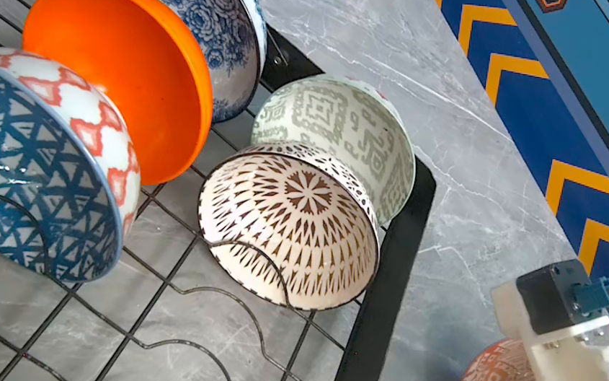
In terms of distance to the camera, between the point at (x=442, y=34) and the point at (x=467, y=250) the larger belongs to the point at (x=442, y=34).
The point at (x=293, y=276) is more remote from the camera than the point at (x=54, y=350) by 0.065 m.
The depth at the point at (x=426, y=348) is 0.395 m.
A string stretched from the point at (x=467, y=250) to the point at (x=54, y=350) would measure 0.359 m.
The distance from the camera to the point at (x=558, y=378) is 0.258 m.
The z-distance from the camera to the point at (x=80, y=123) is 0.201 m.
